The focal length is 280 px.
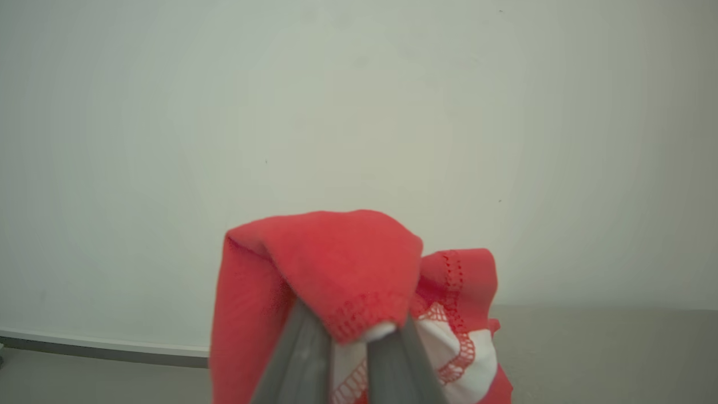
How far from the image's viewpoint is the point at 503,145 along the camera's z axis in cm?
61.8

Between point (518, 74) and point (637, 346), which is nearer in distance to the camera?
point (637, 346)

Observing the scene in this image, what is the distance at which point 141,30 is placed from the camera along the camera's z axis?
1.918ft

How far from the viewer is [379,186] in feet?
2.118

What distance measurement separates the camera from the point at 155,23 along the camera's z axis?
582 millimetres

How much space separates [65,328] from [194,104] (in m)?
0.758

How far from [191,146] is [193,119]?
0.058 m

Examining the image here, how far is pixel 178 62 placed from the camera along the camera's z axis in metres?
0.598

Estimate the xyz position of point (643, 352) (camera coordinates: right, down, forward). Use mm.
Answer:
(479, 251, 410)

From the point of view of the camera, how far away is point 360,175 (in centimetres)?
64.1

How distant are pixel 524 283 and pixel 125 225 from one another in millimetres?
1021

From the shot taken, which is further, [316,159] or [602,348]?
[316,159]

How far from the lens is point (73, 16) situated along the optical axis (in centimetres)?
57.8

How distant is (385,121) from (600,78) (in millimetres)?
467

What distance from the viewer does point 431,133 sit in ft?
2.026

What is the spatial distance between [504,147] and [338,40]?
421 millimetres

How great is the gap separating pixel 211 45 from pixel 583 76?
78.5cm

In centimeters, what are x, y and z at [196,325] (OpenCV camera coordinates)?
(-44.3, 33.6, 72.3)

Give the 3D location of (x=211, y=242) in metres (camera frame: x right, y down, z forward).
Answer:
(-0.362, 0.100, 0.676)

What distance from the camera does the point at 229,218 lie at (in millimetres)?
665
